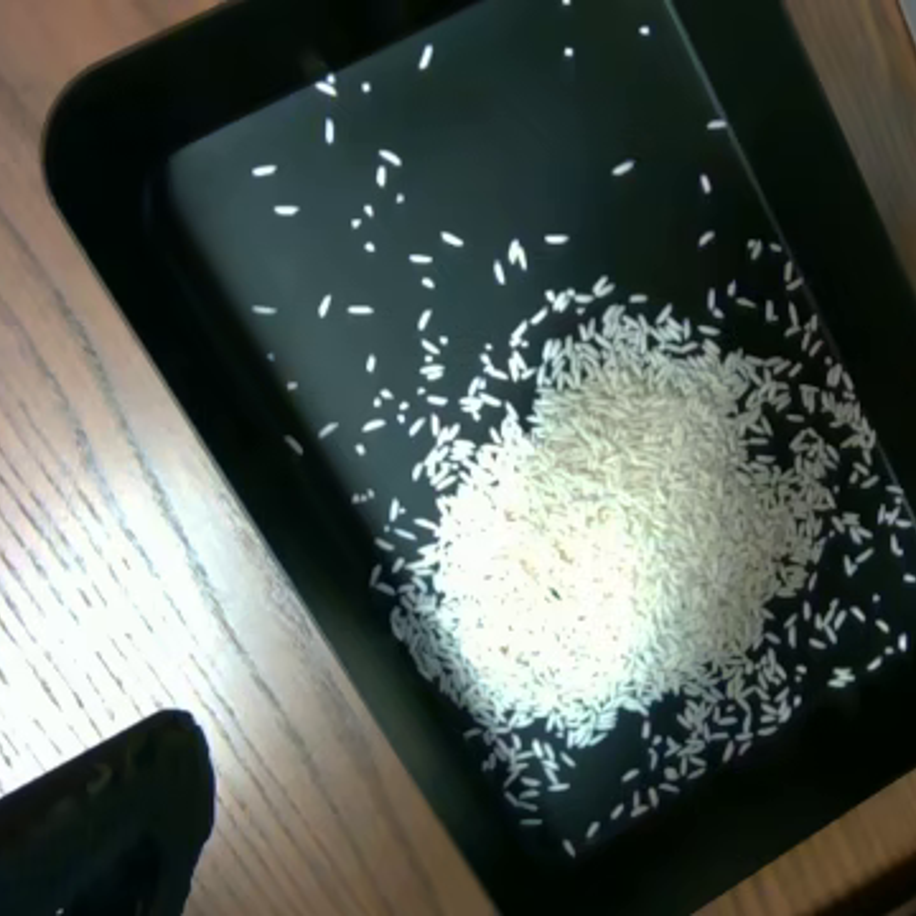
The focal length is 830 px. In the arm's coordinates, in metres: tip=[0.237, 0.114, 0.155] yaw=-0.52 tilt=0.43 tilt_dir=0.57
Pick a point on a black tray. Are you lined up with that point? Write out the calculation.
Black tray: at (148, 141)
Going straight down, the gripper lands at: (469, 528)
Offset right in the picture ~ -0.086 m
Offset up in the picture ~ 0.108 m
Picture right, in the arm's axes = (cos(yaw), sin(yaw)) = (cos(-0.52), sin(-0.52)) = (0.868, -0.497)
Picture up, in the arm's axes = (-sin(yaw), cos(yaw)) = (0.497, 0.868)
Move = offset right * picture right + offset up * picture up = -0.086 * (0.868, -0.497) + 0.108 * (0.497, 0.868) = (-0.021, 0.136) m
Goal = tip + move = (0.237, 0.114) + (-0.021, 0.136) = (0.216, 0.250) m
Distance to move = sqrt((-0.021)**2 + 0.136**2) = 0.138 m
Lined up (within 0.02 m)? 0.138 >= 0.02, so no
